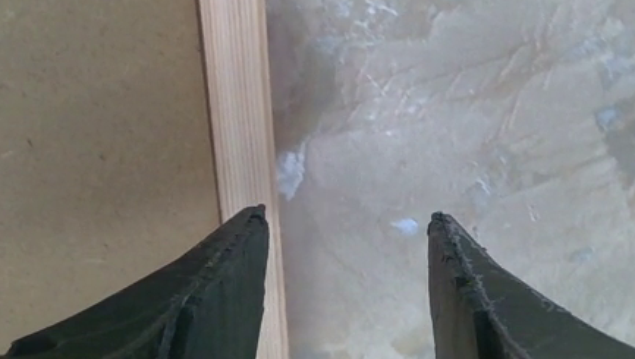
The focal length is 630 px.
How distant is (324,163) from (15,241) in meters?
0.087

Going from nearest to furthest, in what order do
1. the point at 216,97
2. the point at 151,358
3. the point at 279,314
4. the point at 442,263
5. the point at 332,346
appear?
the point at 151,358
the point at 442,263
the point at 216,97
the point at 279,314
the point at 332,346

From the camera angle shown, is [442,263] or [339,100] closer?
[442,263]

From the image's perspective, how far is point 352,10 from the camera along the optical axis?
0.571 ft

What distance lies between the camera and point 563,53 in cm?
18.8

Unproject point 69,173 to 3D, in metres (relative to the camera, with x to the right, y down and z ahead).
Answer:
(-0.065, -0.002, 0.174)

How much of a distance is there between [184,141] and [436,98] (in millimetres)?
75

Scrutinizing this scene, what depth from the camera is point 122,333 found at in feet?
0.271

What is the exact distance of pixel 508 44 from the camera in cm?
18.4

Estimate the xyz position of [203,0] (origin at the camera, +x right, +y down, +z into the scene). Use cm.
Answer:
(-2.8, -4.4, 15.4)

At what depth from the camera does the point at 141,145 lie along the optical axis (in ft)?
0.567

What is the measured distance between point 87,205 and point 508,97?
4.99 inches

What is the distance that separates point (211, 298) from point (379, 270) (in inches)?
4.79

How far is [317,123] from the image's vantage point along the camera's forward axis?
188 millimetres

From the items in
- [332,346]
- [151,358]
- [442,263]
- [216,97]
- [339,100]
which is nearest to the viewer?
[151,358]

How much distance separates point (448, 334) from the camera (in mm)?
105

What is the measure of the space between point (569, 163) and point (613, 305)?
69 millimetres

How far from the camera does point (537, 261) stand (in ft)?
0.729

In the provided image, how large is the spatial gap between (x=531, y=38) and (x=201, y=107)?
0.327ft

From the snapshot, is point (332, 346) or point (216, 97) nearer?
point (216, 97)

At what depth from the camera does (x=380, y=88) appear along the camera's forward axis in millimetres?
185

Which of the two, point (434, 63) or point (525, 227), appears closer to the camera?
point (434, 63)

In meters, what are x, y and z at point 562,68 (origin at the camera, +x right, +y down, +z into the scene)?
(0.077, -0.035, 0.190)
